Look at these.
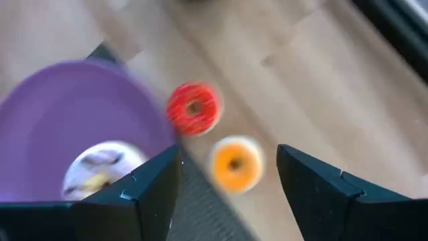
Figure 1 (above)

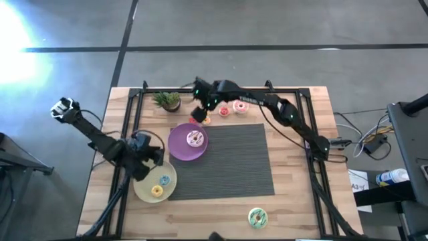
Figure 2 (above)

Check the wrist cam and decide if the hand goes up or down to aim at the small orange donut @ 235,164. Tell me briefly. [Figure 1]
Go down.
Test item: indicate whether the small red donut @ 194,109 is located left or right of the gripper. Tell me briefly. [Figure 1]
The answer is left.
